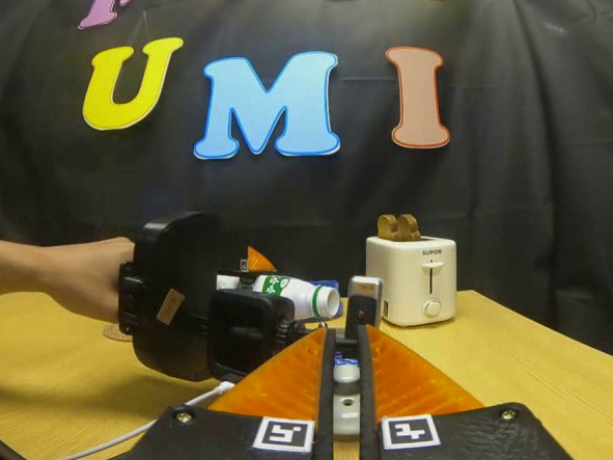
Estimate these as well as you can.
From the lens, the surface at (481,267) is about 72.3 cm away.
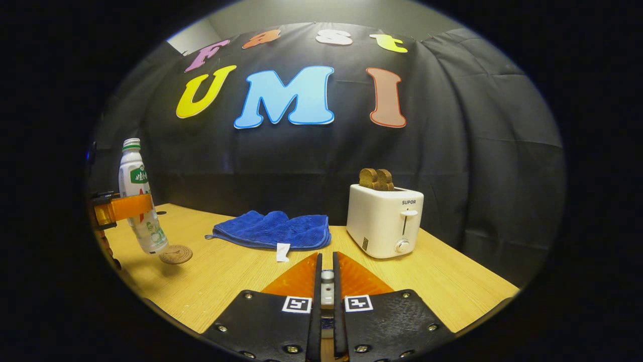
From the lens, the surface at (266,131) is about 48.5 cm away.
